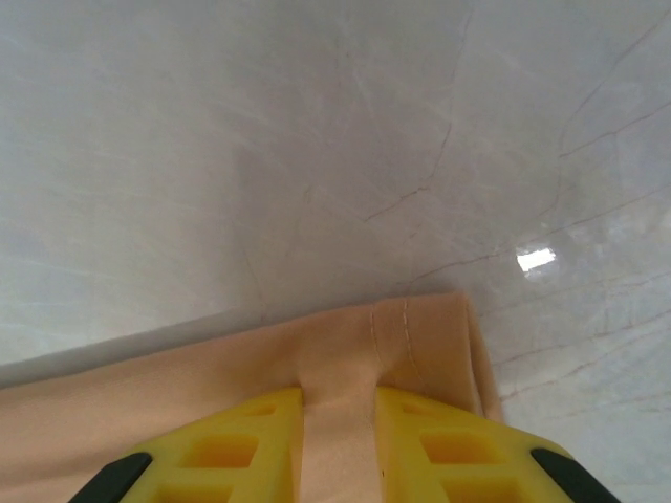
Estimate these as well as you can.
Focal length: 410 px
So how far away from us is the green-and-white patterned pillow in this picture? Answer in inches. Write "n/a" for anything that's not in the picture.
n/a

How far does the stitched hem lie from the point of view of this shot? Answer in inches. Write "n/a" for anything that's not in the picture.
It's 3.2 inches away.

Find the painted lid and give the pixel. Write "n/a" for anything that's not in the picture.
n/a

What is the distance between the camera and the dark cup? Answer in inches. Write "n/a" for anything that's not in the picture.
n/a

